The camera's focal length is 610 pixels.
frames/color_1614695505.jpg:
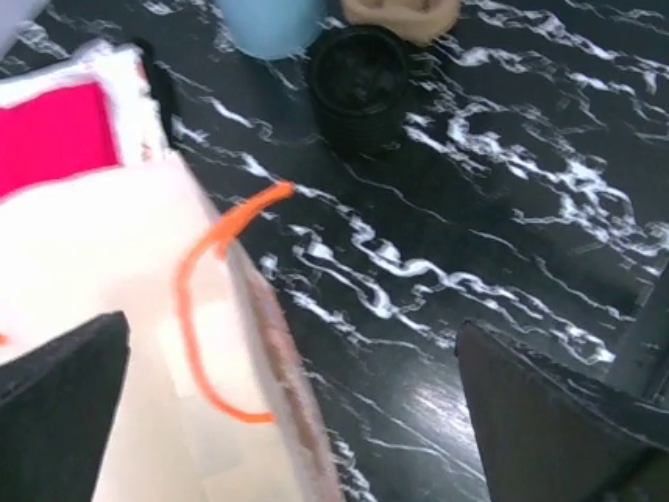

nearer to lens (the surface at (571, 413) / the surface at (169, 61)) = The surface at (571, 413).
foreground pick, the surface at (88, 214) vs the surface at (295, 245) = The surface at (88, 214).
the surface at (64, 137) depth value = 561 mm.
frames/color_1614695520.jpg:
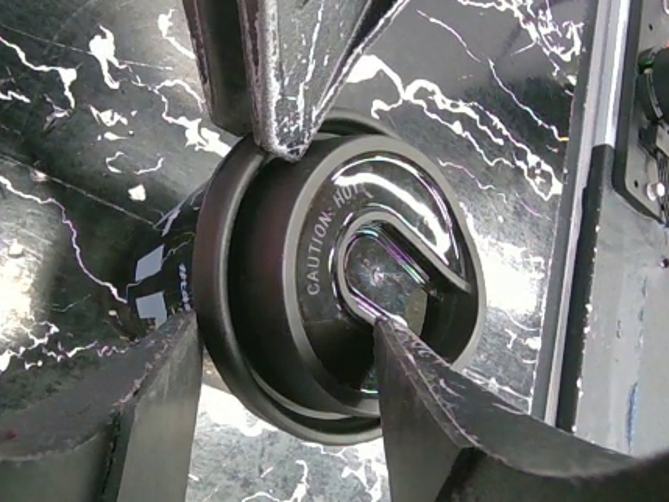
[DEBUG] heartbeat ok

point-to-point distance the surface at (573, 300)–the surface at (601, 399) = 67 mm.
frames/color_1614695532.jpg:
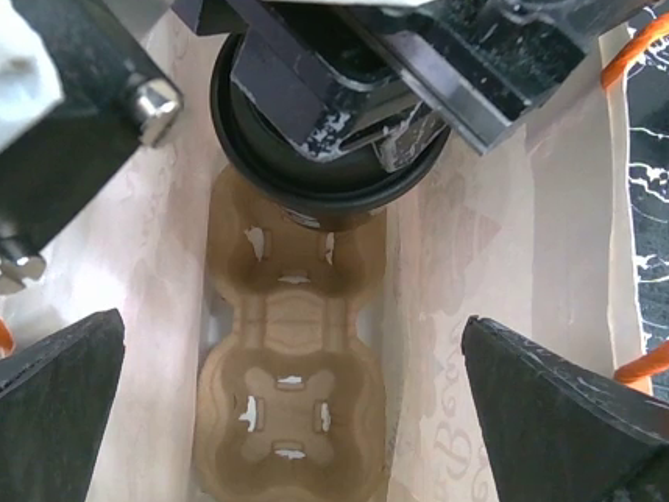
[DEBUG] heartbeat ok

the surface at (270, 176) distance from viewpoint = 213 mm.
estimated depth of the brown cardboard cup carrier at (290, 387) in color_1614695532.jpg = 365 mm.
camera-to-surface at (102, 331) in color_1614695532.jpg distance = 135 mm.
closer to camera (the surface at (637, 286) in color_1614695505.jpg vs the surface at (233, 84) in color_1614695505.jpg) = The surface at (637, 286) in color_1614695505.jpg.
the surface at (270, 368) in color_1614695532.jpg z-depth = 362 mm.
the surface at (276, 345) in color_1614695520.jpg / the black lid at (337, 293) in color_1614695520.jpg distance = 20 mm.
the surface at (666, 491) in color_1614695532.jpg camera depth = 71 mm.
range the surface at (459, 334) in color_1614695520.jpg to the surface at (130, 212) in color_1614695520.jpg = 130 mm.
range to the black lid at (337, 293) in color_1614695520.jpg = 146 mm.
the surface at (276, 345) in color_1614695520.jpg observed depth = 136 mm.
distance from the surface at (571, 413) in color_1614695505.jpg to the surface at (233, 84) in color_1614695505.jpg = 586 mm.
